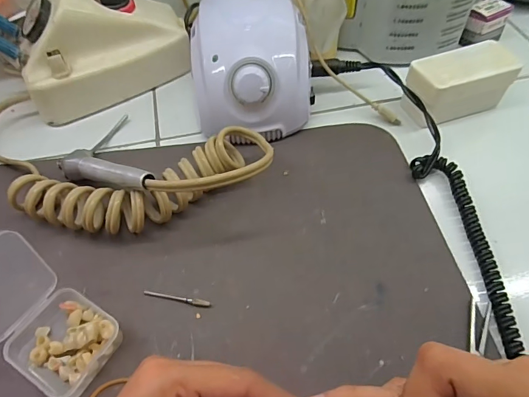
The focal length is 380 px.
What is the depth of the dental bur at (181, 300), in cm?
26.4
